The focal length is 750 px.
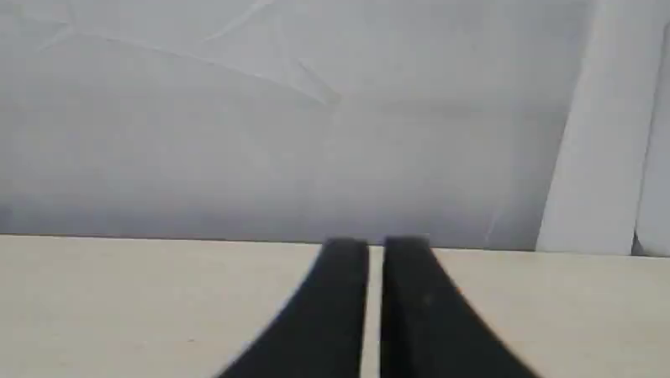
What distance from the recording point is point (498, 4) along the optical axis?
677 millimetres

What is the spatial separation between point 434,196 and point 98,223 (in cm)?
32.7

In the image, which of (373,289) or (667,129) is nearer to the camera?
(373,289)

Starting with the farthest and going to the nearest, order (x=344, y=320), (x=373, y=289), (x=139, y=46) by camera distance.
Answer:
(x=139, y=46)
(x=373, y=289)
(x=344, y=320)

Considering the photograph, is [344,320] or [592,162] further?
[592,162]

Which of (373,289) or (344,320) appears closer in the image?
(344,320)

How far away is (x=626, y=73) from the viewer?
69.6 cm

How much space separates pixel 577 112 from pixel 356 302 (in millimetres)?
667

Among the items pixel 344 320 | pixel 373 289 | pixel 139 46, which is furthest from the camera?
pixel 139 46

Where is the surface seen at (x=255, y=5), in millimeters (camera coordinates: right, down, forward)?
(-71, -165, 670)

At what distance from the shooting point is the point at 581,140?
722mm

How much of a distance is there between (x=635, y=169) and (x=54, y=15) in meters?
0.563

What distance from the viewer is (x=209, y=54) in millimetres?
685

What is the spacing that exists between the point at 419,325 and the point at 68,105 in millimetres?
666

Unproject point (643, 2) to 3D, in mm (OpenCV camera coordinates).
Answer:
(282, -169, 669)

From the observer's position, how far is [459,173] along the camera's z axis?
0.740 meters

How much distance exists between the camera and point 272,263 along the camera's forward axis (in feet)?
2.241

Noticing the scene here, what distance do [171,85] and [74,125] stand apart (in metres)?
0.097

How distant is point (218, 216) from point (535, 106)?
327 mm

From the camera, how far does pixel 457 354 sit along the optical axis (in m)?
0.082

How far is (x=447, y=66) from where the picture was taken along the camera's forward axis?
27.49 inches

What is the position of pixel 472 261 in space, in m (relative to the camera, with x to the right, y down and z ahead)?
(0.131, 0.069, 0.721)

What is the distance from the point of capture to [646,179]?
29.53 inches
